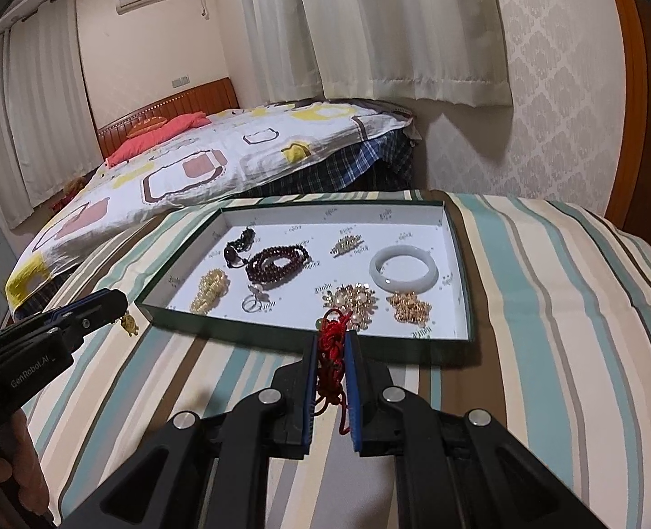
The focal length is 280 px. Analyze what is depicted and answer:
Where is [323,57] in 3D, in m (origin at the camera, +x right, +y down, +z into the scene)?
(-0.011, -0.918, 0.983)

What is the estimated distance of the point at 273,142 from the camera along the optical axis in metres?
0.786

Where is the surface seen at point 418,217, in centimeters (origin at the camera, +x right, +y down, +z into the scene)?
(11.8, -6.0, 34.0)

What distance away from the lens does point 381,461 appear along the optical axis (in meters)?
0.143

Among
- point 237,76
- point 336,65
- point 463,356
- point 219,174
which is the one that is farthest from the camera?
point 237,76

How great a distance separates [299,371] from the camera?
0.293 feet

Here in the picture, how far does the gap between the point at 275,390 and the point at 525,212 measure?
44.5cm

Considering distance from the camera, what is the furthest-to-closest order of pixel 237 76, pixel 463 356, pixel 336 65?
pixel 237 76
pixel 336 65
pixel 463 356

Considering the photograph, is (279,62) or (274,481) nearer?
(274,481)

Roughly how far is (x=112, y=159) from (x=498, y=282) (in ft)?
8.063

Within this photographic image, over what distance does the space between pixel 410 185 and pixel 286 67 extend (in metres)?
0.846

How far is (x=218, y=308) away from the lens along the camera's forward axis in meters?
0.279

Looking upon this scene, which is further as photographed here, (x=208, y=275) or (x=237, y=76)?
(x=237, y=76)

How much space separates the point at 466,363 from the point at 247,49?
2515mm

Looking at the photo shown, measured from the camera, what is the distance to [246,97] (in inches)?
84.91

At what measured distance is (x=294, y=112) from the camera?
1.050 meters

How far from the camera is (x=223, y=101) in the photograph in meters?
2.248

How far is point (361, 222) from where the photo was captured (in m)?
0.364

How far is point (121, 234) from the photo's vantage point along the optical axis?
52.9 cm

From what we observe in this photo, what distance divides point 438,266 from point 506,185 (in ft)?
2.160

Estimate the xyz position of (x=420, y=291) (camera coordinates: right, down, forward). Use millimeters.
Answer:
(89, 25, 251)

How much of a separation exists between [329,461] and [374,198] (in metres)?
0.393

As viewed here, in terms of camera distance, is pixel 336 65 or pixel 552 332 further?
pixel 336 65
